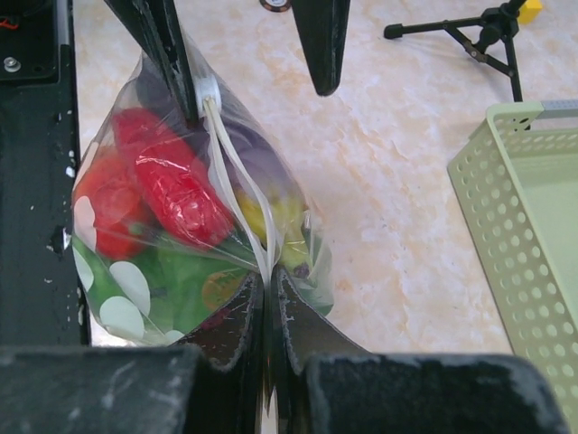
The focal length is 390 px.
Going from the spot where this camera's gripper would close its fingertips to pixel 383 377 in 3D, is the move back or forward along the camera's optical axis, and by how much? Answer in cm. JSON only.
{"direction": "back", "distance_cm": 11.6}

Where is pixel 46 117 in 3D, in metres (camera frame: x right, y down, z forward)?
(-0.222, -0.091, 0.350)

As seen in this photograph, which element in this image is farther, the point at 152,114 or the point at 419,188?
the point at 419,188

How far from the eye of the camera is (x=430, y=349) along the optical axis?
337mm

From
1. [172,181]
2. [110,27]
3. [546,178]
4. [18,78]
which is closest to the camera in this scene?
[172,181]

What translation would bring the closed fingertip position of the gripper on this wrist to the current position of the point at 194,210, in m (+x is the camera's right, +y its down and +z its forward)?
(-0.028, -0.024, -0.004)

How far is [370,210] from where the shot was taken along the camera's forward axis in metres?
0.38

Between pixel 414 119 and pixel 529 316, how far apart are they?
0.23 m

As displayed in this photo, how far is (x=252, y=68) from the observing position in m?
0.42

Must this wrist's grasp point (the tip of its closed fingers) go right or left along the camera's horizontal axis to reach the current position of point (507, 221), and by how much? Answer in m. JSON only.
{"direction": "right", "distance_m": 0.194}

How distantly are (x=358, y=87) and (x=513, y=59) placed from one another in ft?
0.57

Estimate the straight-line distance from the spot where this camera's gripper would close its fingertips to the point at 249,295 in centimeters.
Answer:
4.1

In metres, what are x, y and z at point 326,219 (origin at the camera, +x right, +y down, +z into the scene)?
(0.035, 0.002, 0.366)

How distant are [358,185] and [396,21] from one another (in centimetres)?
24.5

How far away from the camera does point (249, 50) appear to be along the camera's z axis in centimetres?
42.6

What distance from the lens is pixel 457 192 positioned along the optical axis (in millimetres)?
400

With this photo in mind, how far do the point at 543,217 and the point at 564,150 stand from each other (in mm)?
90

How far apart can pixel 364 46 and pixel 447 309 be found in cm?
30.8

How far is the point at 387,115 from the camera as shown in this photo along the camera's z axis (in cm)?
42.7

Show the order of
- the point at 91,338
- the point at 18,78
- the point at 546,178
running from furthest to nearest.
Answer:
the point at 546,178, the point at 18,78, the point at 91,338

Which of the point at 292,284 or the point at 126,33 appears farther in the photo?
the point at 126,33

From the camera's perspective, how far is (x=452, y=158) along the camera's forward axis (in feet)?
1.38

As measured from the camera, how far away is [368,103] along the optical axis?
1.408ft

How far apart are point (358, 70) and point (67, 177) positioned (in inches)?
12.66

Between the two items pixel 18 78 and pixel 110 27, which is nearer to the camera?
pixel 18 78

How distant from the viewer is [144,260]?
16.1 centimetres

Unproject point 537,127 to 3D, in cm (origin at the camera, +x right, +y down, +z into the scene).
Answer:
(24.7, -8.9, 39.0)
